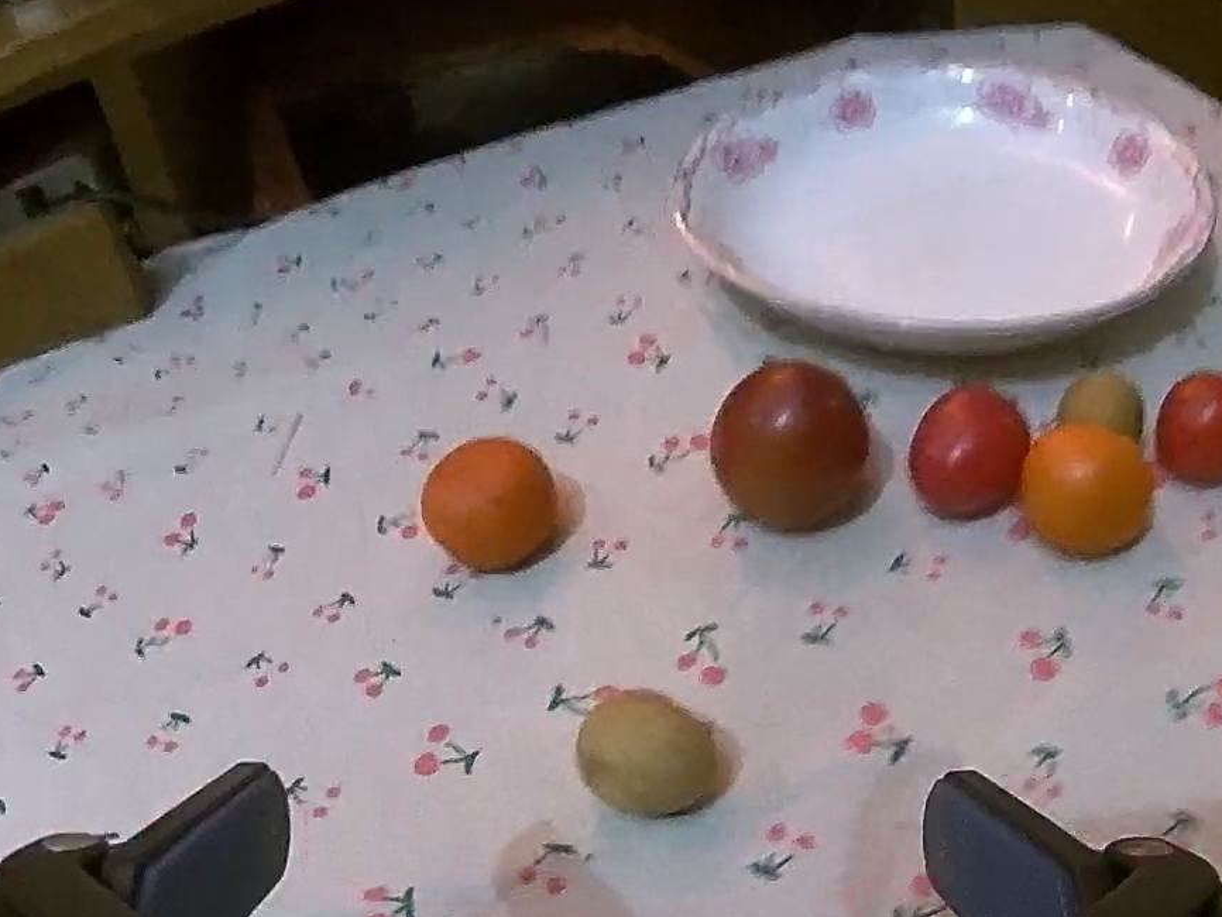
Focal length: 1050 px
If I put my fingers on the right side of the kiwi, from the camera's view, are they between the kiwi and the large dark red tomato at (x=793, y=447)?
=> No
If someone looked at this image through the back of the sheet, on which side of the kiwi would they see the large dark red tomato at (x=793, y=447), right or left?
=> Right
